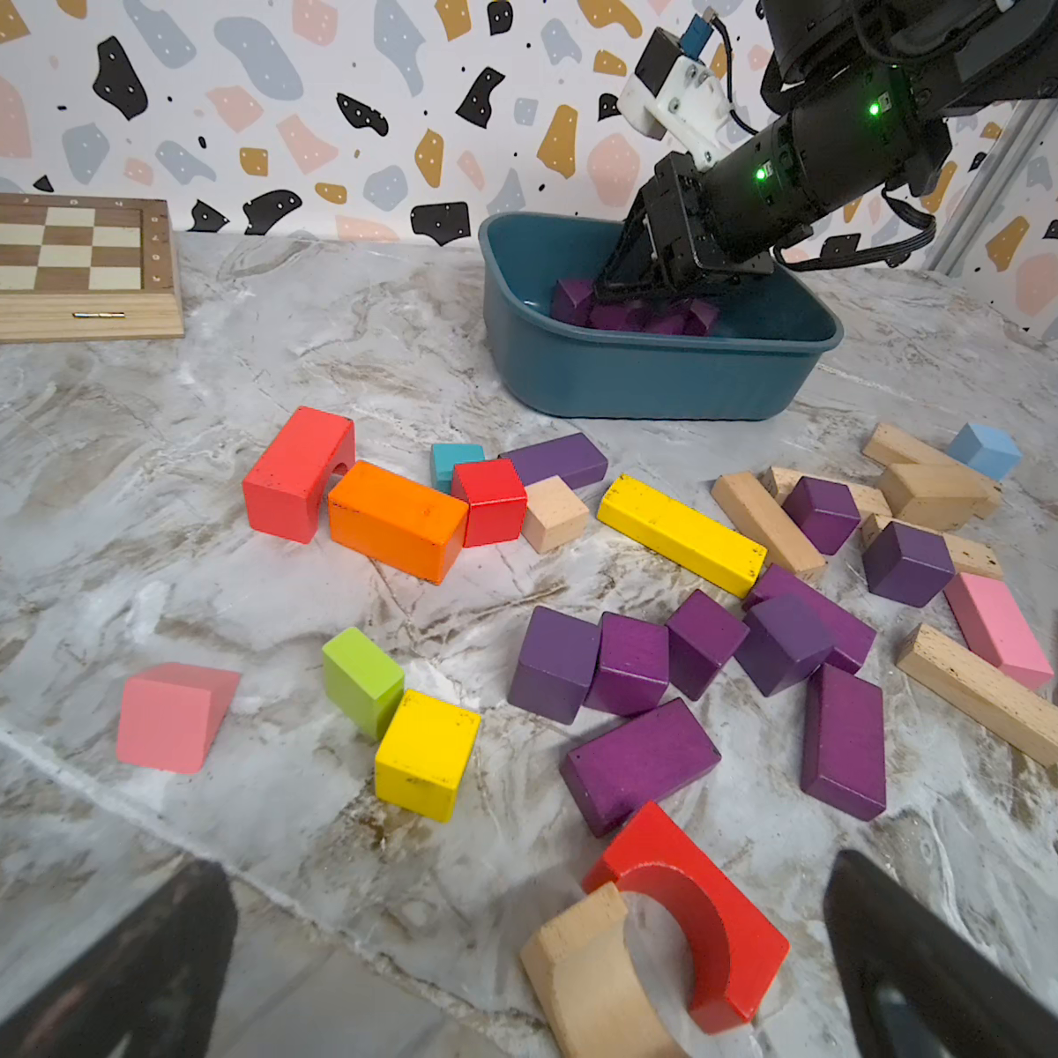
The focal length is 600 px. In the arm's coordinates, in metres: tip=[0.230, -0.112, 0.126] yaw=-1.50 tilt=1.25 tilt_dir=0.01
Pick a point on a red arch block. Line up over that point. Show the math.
Red arch block: at (654, 861)
Where the gripper would land: (454, 1013)
Gap right in the image ≈ 0.058 m
Gap up in the image ≈ 0.035 m
Image right, in the arm's axes = (cos(yaw), sin(yaw)) = (cos(-1.50), sin(-1.50)) = (0.071, -0.997)
Image up, in the arm's axes = (-sin(yaw), cos(yaw)) = (0.997, 0.071)
Move = gap right · image right + gap up · image up = 0.058 · (0.071, -0.997) + 0.035 · (0.997, 0.071) = (0.039, -0.055) m
Goal = tip + move = (0.230, -0.112) + (0.039, -0.055) = (0.269, -0.167) m
Length of the move = √(0.039² + (-0.055)²) = 0.067 m
Already lined up (within 0.02 m)? 0.067 ≥ 0.02, so no
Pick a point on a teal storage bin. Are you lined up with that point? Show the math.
Teal storage bin: at (577, 372)
Where the gripper would land: (454, 1013)
Gap right in the image ≈ 0.045 m
Gap up in the image ≈ 0.293 m
Image right, in the arm's axes = (cos(yaw), sin(yaw)) = (cos(-1.50), sin(-1.50)) = (0.071, -0.997)
Image up, in the arm's axes = (-sin(yaw), cos(yaw)) = (0.997, 0.071)
Move = gap right · image right + gap up · image up = 0.045 · (0.071, -0.997) + 0.293 · (0.997, 0.071) = (0.295, -0.024) m
Goal = tip + move = (0.230, -0.112) + (0.295, -0.024) = (0.525, -0.136) m
Length of the move = √(0.295² + (-0.024)²) = 0.296 m
Lined up (within 0.02 m)? 0.296 ≥ 0.02, so no
